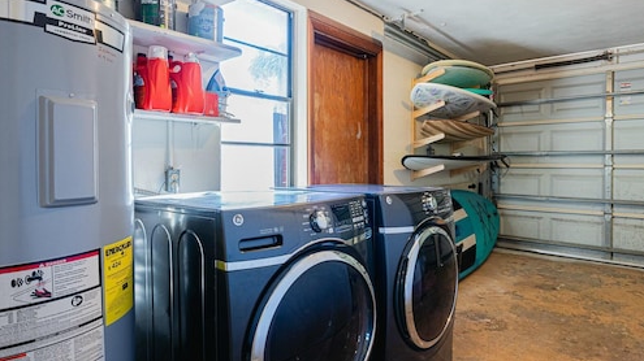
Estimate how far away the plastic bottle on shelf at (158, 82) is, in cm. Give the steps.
Edges: (160, 45), (158, 111)
True size ≈ 28.3 cm
Size in pixels = sqrt((160 - 158)^2 + (111 - 45)^2) = 66 px
Focal length ≈ 380 px
Depth = focal length * true size / size in pixels = 380 * 28.3 / 66 = 162.9 cm
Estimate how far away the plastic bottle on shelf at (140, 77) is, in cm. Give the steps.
Edges: (140, 53), (140, 109)
True size ≈ 23.9 cm
Size in pixels = 109 - 53 = 56 px
Depth = focal length * true size / size in pixels = 380 * 23.9 / 56 = 162.2 cm
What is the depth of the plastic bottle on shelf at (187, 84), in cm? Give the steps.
Edges: (189, 54), (192, 114)
True size ≈ 27.5 cm
Size in pixels = sqrt((192 - 189)^2 + (114 - 54)^2) = 60 px
Depth = focal length * true size / size in pixels = 380 * 27.5 / 60 = 174.2 cm
